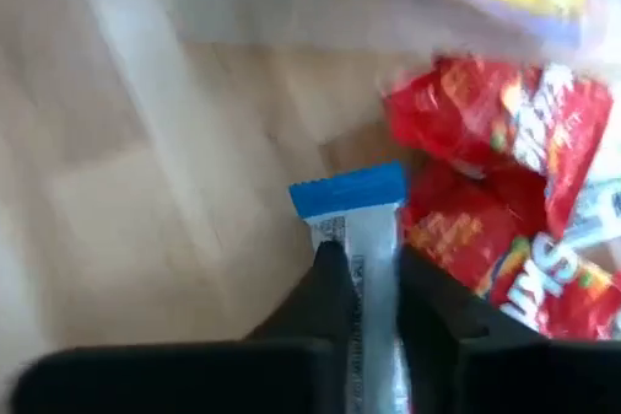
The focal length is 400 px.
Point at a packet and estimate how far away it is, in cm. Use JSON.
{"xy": [495, 114], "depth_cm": 10.7}
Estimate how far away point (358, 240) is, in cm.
9.8
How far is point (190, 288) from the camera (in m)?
0.11
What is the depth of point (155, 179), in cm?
10.9
